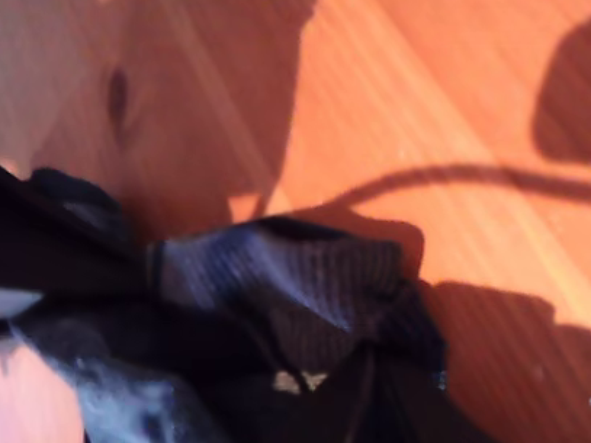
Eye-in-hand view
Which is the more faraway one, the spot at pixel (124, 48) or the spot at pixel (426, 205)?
It's the spot at pixel (124, 48).
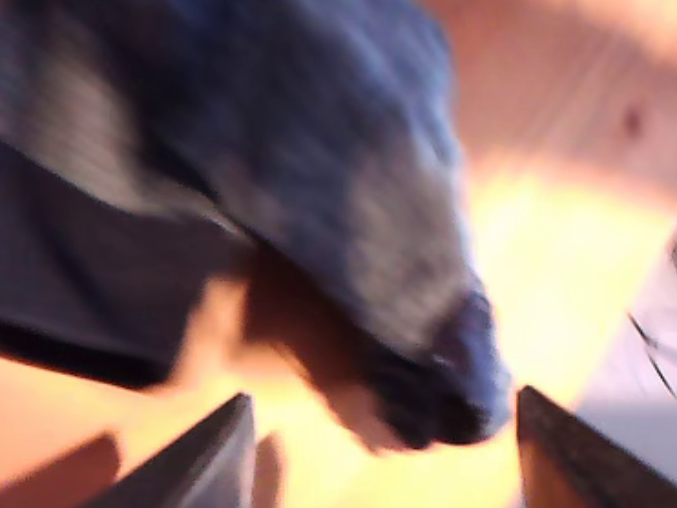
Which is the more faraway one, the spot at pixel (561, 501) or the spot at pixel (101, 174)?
It's the spot at pixel (101, 174).
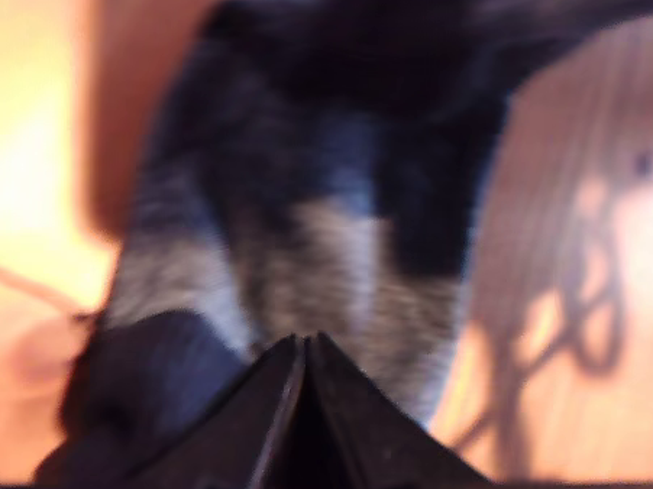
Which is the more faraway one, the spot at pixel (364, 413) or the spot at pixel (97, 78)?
It's the spot at pixel (97, 78).
